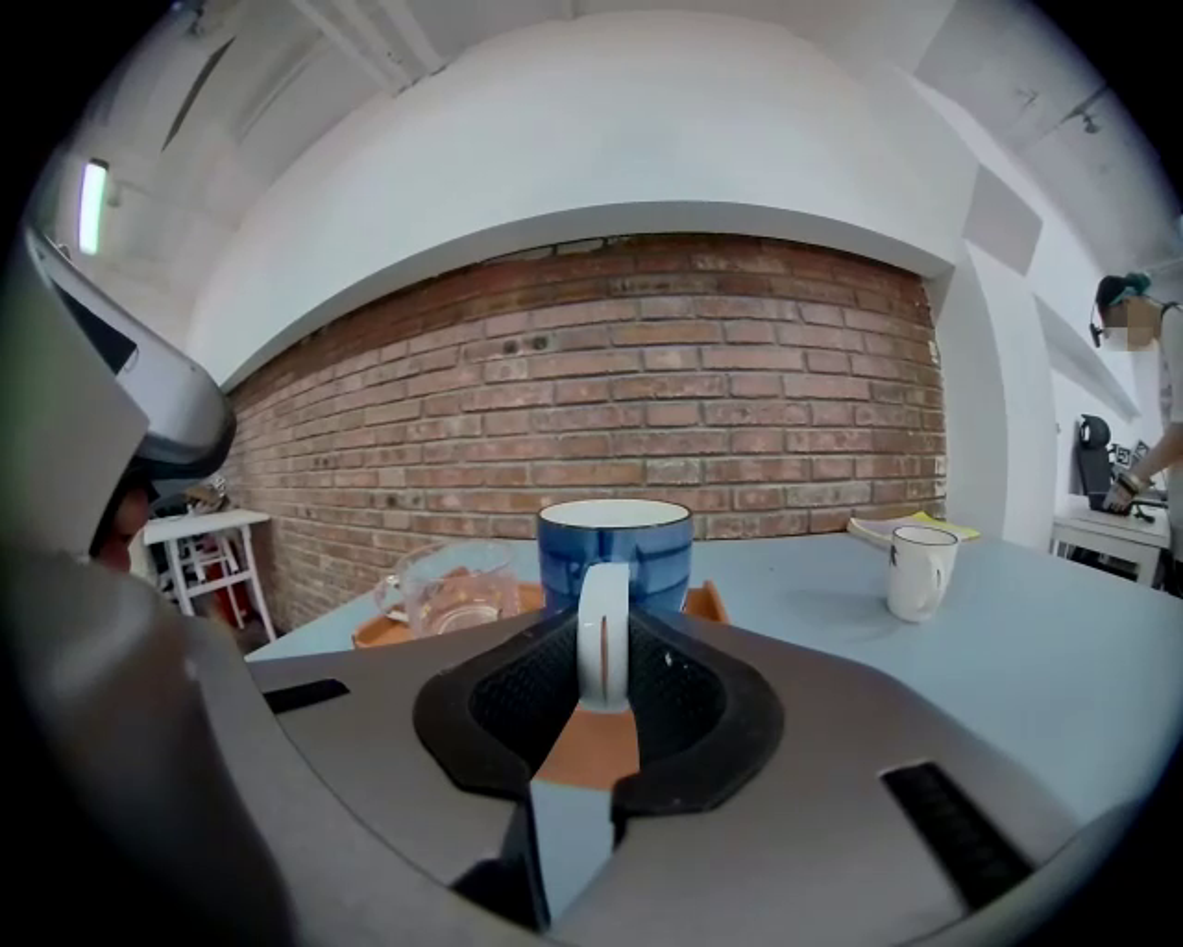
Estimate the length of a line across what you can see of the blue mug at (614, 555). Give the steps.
Actual size ≈ 6.9 cm
Edge pixels: (538, 555), (692, 555)
Apparent size = 692 - 538 = 154 px
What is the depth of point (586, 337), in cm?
55.7
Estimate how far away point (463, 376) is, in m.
0.600
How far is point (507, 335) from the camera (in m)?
0.579
